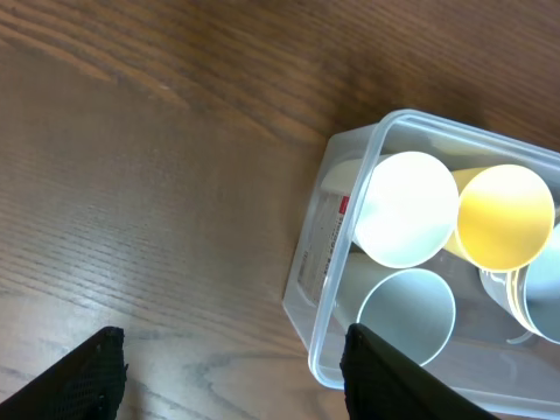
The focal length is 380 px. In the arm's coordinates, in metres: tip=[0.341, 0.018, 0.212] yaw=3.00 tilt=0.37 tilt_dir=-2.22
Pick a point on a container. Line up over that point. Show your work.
Container: at (522, 377)
Spot straight below the gripper: (174, 215)
Error right in the picture ≈ 0.326 m
Error up in the picture ≈ -0.157 m
Picture right, in the arm's axes = (cos(yaw), sin(yaw)) = (cos(3.00), sin(3.00)) = (-0.990, 0.141)
Picture up, in the arm's axes = (-sin(yaw), cos(yaw)) = (-0.141, -0.990)
Move = error right × picture right + error up × picture up = 0.326 × (-0.990, 0.141) + (-0.157) × (-0.141, -0.990) = (-0.301, 0.201) m
New position = tip + move = (0.341, 0.018) + (-0.301, 0.201) = (0.040, 0.219) m
Length of the move = √((-0.301)² + 0.201²) = 0.362 m
Lined up before the move (within 0.02 m)? 0.362 ≥ 0.02, so no
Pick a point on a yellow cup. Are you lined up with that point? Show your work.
Yellow cup: at (506, 205)
Spot straight below the gripper: (174, 215)
Error right in the picture ≈ 0.236 m
Error up in the picture ≈ 0.015 m
Picture right, in the arm's axes = (cos(yaw), sin(yaw)) = (cos(3.00), sin(3.00)) = (-0.990, 0.141)
Picture up, in the arm's axes = (-sin(yaw), cos(yaw)) = (-0.141, -0.990)
Move = error right × picture right + error up × picture up = 0.236 × (-0.990, 0.141) + 0.015 × (-0.141, -0.990) = (-0.236, 0.018) m
New position = tip + move = (0.341, 0.018) + (-0.236, 0.018) = (0.105, 0.036) m
Length of the move = √((-0.236)² + 0.018²) = 0.237 m
Lined up (within 0.02 m)? 0.237 ≥ 0.02, so no
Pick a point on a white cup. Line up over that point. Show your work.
White cup: at (398, 301)
Spot straight below the gripper: (174, 215)
Error right in the picture ≈ 0.168 m
Error up in the picture ≈ -0.061 m
Picture right, in the arm's axes = (cos(yaw), sin(yaw)) = (cos(3.00), sin(3.00)) = (-0.990, 0.141)
Picture up, in the arm's axes = (-sin(yaw), cos(yaw)) = (-0.141, -0.990)
Move = error right × picture right + error up × picture up = 0.168 × (-0.990, 0.141) + (-0.061) × (-0.141, -0.990) = (-0.158, 0.084) m
New position = tip + move = (0.341, 0.018) + (-0.158, 0.084) = (0.183, 0.102) m
Length of the move = √((-0.158)² + 0.084²) = 0.179 m
Lined up before the move (within 0.02 m)? 0.179 ≥ 0.02, so no
